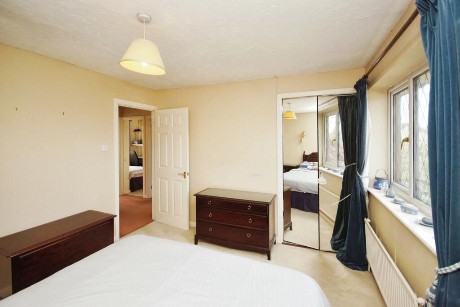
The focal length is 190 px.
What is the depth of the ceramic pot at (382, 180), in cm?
243.1
